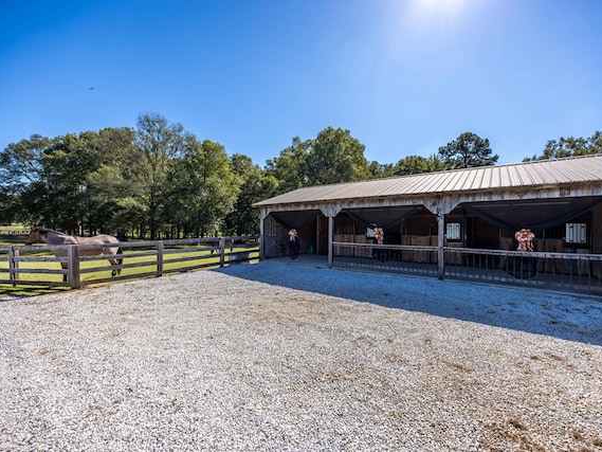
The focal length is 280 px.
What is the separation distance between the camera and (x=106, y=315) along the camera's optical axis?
16.1ft

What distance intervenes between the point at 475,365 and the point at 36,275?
12409 mm

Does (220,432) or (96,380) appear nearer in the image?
(220,432)

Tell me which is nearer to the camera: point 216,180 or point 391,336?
point 391,336

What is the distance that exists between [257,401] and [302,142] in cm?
3152

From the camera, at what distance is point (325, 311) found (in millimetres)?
5143

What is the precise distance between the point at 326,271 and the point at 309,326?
5188 millimetres

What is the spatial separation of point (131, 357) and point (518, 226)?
27.9ft

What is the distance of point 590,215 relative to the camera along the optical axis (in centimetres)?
866

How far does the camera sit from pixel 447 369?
9.92 feet

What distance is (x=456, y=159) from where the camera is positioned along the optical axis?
1361 inches

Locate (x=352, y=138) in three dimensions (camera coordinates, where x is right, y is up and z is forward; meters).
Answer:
(5.63, 9.52, 30.35)

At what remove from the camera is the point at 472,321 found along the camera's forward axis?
4624mm

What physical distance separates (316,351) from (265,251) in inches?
348

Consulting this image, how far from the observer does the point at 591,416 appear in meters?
2.26

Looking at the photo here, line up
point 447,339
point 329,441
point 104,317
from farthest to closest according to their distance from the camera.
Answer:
point 104,317, point 447,339, point 329,441

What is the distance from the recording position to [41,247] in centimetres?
628

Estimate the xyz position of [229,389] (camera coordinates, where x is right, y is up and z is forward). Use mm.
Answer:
(-678, -1539, 2657)

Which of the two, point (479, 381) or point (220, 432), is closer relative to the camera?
point (220, 432)

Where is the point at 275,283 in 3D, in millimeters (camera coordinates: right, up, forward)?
(-685, -1548, 7626)

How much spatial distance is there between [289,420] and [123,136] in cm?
3094

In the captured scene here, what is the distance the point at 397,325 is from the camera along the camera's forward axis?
14.5 ft

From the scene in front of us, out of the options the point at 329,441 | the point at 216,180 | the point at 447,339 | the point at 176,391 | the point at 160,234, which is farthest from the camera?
the point at 160,234
